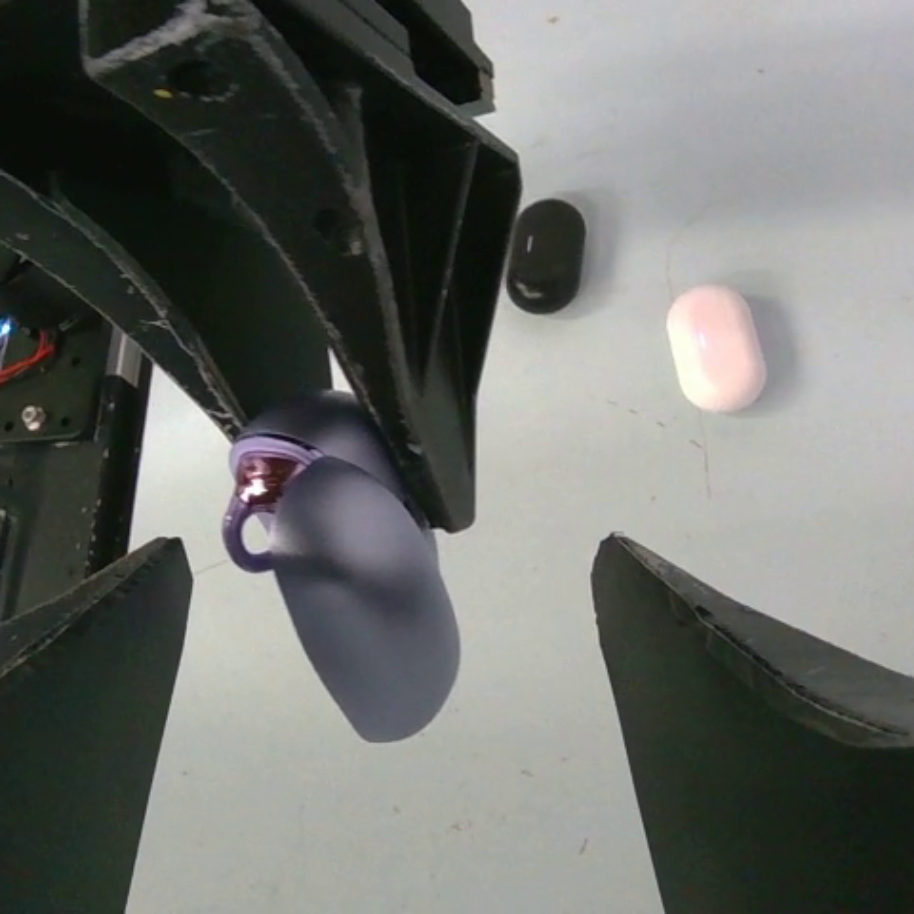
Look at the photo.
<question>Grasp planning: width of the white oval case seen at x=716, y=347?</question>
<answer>4.1 centimeters</answer>
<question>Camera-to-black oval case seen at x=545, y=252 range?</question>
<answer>43.0 centimeters</answer>
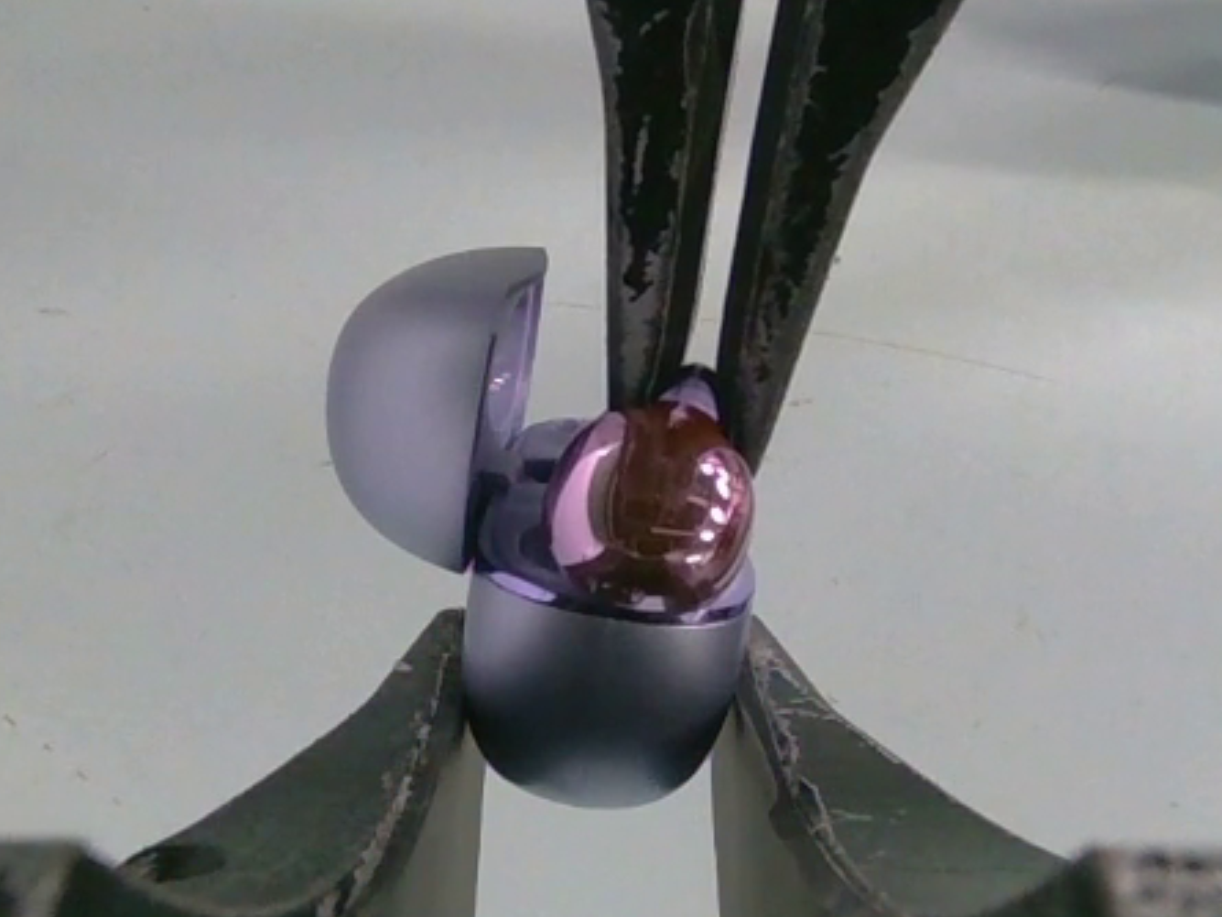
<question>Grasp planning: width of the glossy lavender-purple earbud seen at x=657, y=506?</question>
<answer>1.9 centimeters</answer>
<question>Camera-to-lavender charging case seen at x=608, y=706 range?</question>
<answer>11.1 centimeters</answer>
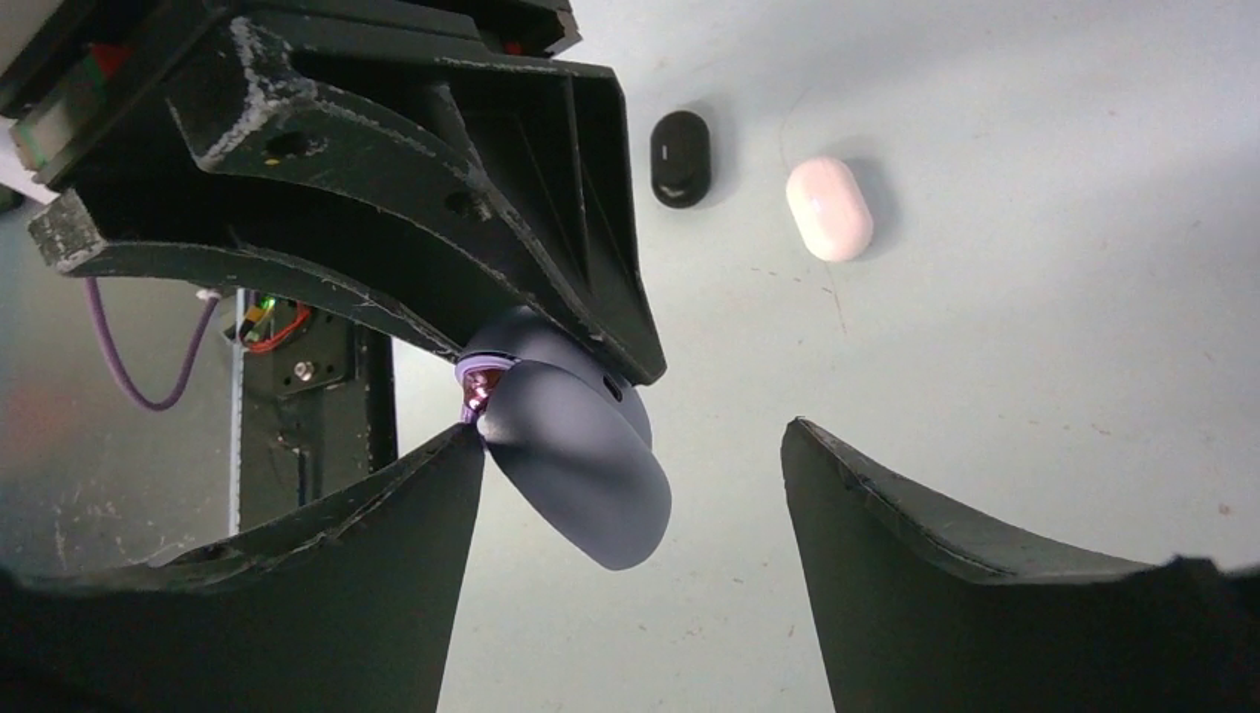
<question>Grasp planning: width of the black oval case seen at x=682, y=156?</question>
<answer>3.8 centimeters</answer>
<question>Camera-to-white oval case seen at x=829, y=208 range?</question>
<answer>36.5 centimeters</answer>
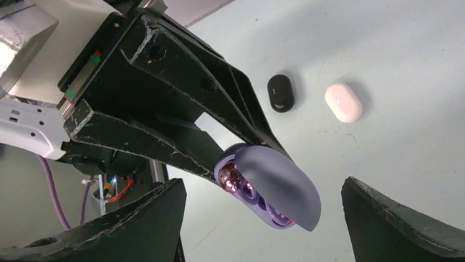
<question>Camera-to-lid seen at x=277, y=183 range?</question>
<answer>15.6 centimeters</answer>
